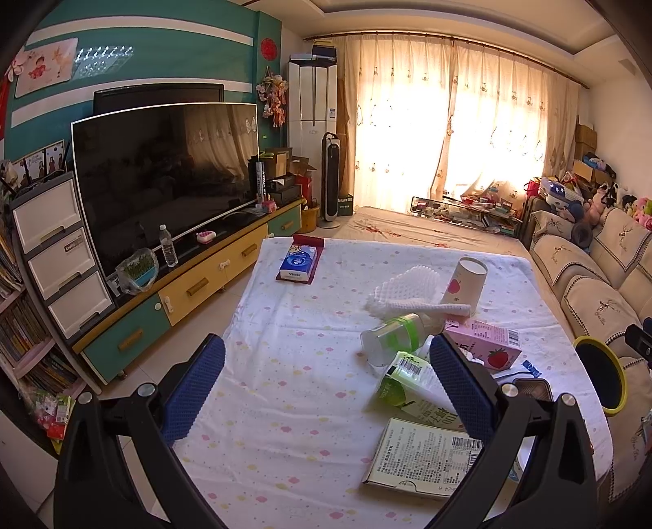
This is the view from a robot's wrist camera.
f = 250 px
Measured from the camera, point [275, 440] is 8.8 in away.
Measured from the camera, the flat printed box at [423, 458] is 7.0 in away.
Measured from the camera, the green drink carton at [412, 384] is 9.3 in away.
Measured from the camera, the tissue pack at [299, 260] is 19.6 in away.
